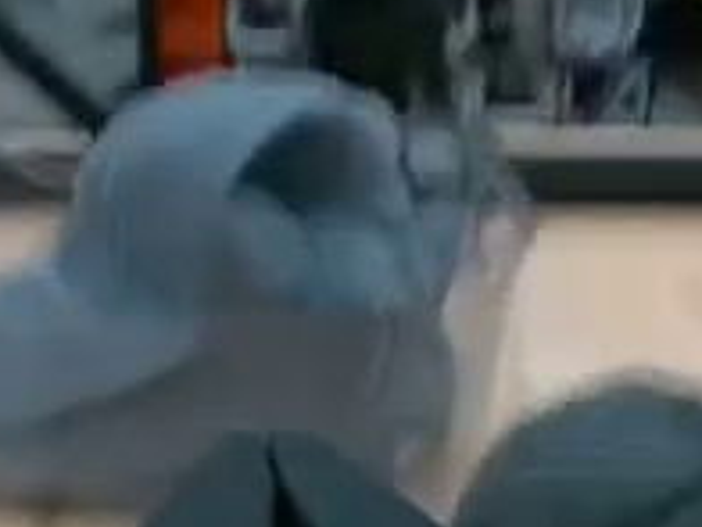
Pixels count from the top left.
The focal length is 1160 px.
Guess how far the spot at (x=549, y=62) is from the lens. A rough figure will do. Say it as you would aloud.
Two hundred thirty-four centimetres

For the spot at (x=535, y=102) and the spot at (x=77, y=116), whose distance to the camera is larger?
The spot at (x=535, y=102)

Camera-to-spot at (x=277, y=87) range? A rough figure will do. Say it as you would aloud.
Thirty-nine centimetres

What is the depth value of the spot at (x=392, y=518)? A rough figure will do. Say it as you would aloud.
Eight centimetres

